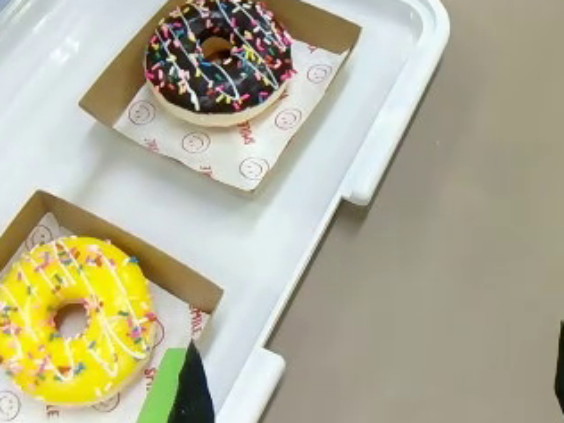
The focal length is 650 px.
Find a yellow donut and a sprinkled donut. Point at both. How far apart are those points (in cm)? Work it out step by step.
Yellow donut: at (79, 368), depth ≈ 28.8 cm
Sprinkled donut: at (218, 56), depth ≈ 41.7 cm
Gap in the image plane ≈ 17.7 cm
Depth gap = 41.7 - 28.8 = 12.9 cm
Straight-line distance = √(gap in the image plane² + depth gap²) = √(17.7² + 12.9²) = 21.9 cm
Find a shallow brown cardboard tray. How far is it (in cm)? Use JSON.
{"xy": [163, 270], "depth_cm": 33.4}
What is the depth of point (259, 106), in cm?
39.3
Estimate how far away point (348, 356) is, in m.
0.34
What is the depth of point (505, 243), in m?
0.39
